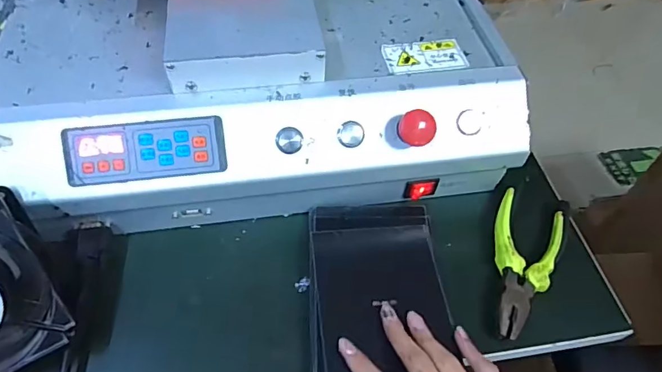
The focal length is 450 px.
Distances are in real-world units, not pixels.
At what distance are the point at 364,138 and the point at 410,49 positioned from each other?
9.6 cm

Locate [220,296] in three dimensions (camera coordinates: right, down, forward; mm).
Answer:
(-95, 95, 388)

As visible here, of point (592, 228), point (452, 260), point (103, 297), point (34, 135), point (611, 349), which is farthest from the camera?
point (592, 228)

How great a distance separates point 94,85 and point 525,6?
2.036 metres

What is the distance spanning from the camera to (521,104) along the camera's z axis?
15.02 inches

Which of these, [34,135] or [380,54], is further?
[380,54]

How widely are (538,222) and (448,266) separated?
0.100 meters

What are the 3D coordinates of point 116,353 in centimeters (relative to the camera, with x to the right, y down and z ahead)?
(-16.9, 13.2, 35.4)

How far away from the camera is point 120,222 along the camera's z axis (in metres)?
0.402

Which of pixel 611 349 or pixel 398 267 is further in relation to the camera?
pixel 611 349

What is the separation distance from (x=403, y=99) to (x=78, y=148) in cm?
25.1

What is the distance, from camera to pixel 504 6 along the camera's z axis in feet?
6.511

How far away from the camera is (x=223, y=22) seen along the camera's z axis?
363mm

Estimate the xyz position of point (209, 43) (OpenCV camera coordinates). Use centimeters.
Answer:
(-9.3, -11.0, 34.8)

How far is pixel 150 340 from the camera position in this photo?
1.194ft

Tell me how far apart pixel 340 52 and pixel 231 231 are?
0.617 ft

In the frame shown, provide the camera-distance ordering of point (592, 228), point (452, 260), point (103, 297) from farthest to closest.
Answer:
point (592, 228), point (452, 260), point (103, 297)

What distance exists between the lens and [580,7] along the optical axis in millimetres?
1992

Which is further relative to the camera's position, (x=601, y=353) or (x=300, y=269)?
(x=601, y=353)

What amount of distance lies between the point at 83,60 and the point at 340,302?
0.952 ft

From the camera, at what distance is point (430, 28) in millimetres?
418

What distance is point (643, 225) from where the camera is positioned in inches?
34.17

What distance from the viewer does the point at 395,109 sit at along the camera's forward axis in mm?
365
